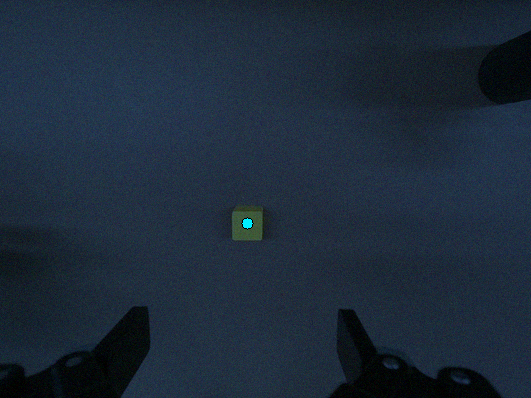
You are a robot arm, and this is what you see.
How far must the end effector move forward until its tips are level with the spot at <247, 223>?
14.4 inches or so.
